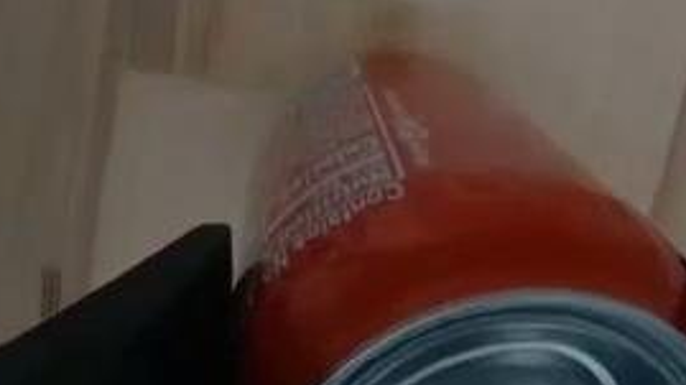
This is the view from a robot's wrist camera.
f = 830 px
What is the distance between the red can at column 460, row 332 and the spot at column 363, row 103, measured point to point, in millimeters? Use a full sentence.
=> Taking depth into account, the red can at column 460, row 332 and the spot at column 363, row 103 are 60 millimeters apart.
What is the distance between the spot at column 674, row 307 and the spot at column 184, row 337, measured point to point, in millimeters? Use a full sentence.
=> Taking depth into account, the spot at column 674, row 307 and the spot at column 184, row 337 are 51 millimeters apart.
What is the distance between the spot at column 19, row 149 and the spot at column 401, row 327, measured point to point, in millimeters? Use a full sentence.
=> Taking depth into account, the spot at column 19, row 149 and the spot at column 401, row 327 are 131 millimeters apart.
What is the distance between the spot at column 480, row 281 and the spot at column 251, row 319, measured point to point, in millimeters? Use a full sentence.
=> Taking depth into account, the spot at column 480, row 281 and the spot at column 251, row 319 are 27 millimeters apart.
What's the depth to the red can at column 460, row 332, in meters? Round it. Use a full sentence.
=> Looking through the camera, the red can at column 460, row 332 is about 0.08 meters away.
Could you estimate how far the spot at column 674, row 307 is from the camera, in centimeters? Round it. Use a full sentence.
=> The depth of the spot at column 674, row 307 is 9 centimeters.
